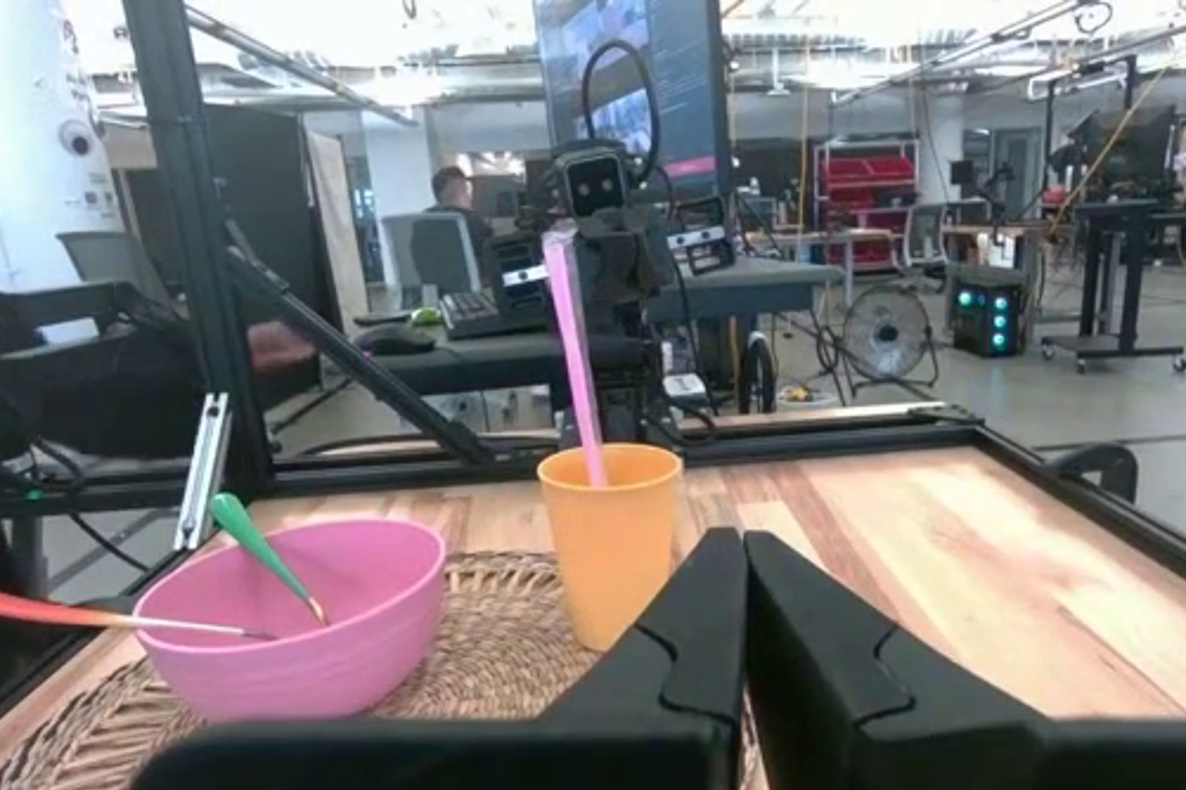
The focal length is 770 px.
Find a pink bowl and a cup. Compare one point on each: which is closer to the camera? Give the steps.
Pink bowl: pixel (313, 675), depth ≈ 33.8 cm
Cup: pixel (611, 521), depth ≈ 41.1 cm
Comparison: 33.8 < 41.1
Closer to the camera: pink bowl
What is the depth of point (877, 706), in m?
0.060
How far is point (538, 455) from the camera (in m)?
0.758
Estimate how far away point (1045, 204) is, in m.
5.239
